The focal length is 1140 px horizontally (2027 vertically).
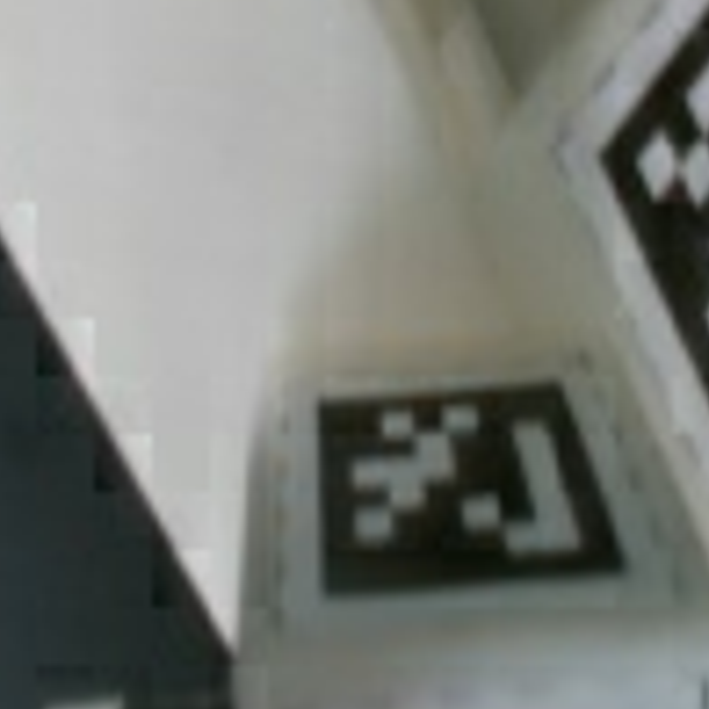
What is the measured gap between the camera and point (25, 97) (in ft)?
0.43

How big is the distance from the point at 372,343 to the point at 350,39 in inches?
0.78

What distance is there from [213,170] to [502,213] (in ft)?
0.11

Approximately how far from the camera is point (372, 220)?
129 millimetres

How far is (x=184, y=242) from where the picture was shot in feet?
0.43

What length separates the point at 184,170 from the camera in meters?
0.13

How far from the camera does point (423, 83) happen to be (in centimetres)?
12.7

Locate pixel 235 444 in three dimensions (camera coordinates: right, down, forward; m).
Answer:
(-0.014, 0.006, 0.134)

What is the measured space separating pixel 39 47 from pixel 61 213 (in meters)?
0.01

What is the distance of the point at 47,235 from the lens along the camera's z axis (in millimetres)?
133

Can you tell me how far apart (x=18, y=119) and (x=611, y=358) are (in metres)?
0.07

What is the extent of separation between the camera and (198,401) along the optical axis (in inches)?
5.28

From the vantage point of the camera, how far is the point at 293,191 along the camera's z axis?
0.13 meters

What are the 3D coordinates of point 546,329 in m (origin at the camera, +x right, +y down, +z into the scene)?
(0.021, -0.002, 0.125)

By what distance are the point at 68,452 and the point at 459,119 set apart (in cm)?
10.7

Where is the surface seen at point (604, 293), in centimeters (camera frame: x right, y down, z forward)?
(2.7, -0.4, 12.3)

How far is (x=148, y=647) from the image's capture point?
216mm
